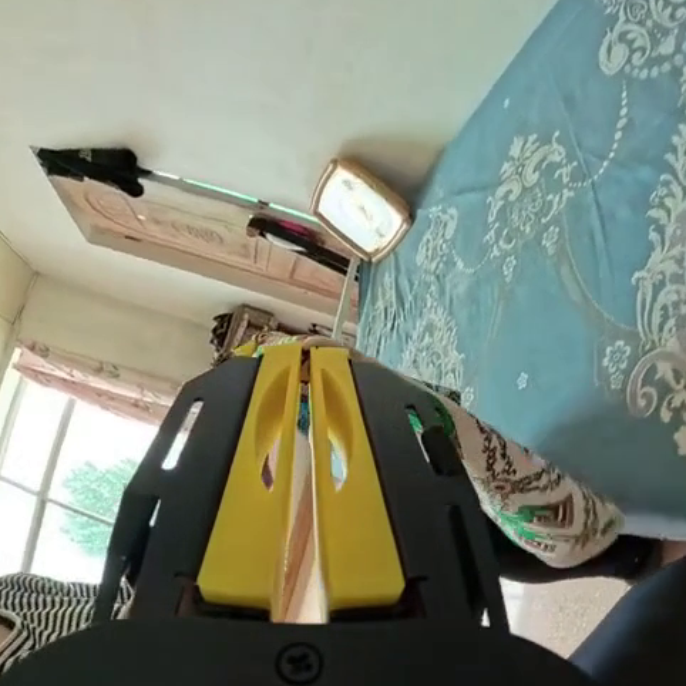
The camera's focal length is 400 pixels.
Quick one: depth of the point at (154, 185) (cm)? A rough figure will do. 185 centimetres
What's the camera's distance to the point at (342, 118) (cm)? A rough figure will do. 128 centimetres
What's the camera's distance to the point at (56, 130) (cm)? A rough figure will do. 147 centimetres
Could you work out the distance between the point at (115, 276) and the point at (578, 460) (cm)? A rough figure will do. 376 centimetres
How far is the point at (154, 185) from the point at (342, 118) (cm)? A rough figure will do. 114 centimetres
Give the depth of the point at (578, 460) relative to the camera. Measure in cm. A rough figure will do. 45 centimetres
